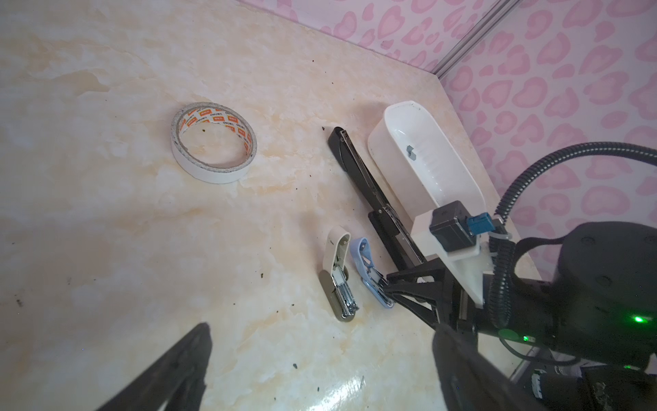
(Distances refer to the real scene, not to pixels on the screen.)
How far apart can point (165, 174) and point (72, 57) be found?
0.153 m

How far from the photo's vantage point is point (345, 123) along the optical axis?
16.83 inches

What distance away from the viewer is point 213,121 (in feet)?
0.964

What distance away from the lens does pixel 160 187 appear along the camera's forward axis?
9.41 inches

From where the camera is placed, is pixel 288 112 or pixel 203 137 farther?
pixel 288 112

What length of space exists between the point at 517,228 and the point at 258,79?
782 millimetres

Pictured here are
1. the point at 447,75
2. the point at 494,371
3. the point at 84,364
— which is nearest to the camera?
the point at 494,371

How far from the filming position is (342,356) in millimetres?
266

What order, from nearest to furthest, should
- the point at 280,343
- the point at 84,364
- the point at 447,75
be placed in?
the point at 84,364 → the point at 280,343 → the point at 447,75

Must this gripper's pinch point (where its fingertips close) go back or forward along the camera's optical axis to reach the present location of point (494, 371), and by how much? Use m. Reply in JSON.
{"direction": "back", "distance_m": 0.028}

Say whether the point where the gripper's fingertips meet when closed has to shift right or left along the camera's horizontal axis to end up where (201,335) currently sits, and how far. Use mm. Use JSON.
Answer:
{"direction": "left", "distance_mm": 44}

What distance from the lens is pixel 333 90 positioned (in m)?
0.451

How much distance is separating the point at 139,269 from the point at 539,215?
34.40 inches

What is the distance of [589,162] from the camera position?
0.548 meters

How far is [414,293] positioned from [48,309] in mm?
323

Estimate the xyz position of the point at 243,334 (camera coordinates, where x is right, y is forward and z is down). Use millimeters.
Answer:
(-75, 226, 119)

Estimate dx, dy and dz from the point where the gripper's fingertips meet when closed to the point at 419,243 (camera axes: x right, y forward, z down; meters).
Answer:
(0.090, 0.111, -0.018)

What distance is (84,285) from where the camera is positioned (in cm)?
18.5

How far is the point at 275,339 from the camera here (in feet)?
0.782

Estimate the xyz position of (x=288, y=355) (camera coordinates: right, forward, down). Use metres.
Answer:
(-0.032, 0.239, 0.145)

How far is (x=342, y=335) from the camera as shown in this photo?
0.902ft

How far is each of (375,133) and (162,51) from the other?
12.85 inches

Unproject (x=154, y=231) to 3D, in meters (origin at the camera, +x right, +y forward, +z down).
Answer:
(-0.160, 0.222, 0.024)

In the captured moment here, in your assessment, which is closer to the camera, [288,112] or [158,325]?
[158,325]

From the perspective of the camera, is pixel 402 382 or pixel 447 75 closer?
pixel 402 382

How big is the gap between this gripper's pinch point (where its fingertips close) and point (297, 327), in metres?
0.178
